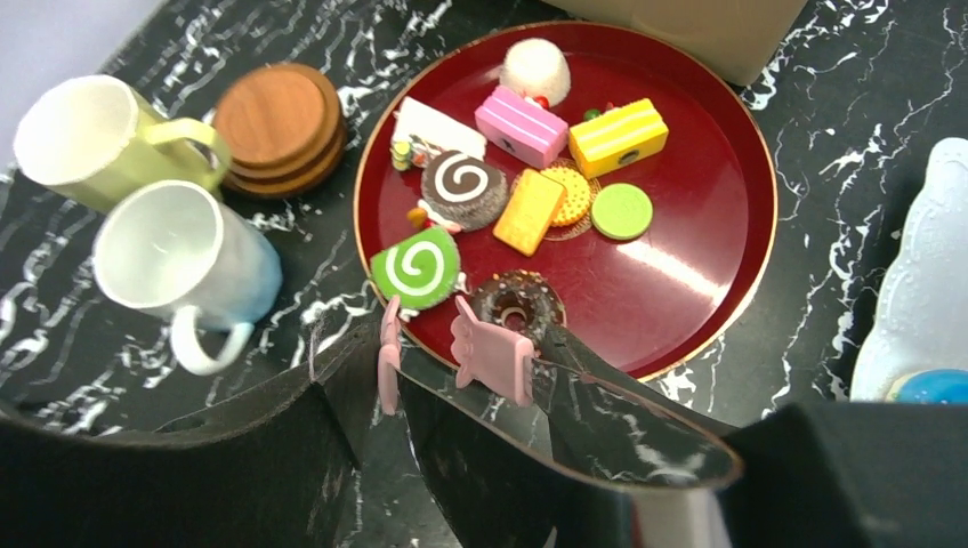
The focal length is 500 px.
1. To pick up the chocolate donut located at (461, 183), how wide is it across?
~0.06 m
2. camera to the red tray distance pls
~0.35 m
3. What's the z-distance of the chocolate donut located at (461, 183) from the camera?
~0.35 m
